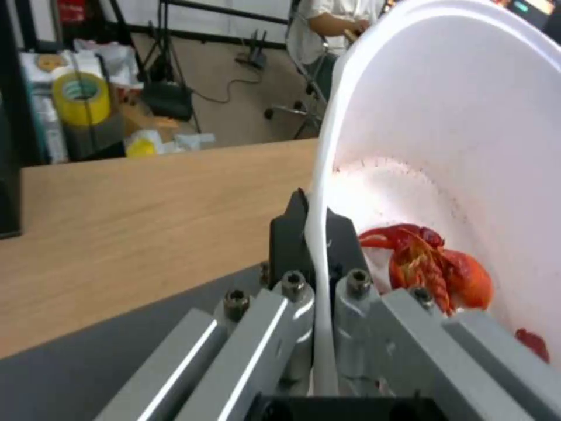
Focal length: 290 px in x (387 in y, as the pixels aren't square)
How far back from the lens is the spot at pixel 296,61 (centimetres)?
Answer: 202.0 centimetres
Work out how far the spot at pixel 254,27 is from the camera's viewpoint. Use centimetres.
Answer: 293.4 centimetres
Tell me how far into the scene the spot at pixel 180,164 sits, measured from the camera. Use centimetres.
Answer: 61.9 centimetres
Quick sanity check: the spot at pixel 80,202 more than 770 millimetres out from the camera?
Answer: no
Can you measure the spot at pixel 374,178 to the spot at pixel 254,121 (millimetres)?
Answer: 2199 millimetres
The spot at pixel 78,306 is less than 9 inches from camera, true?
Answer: no
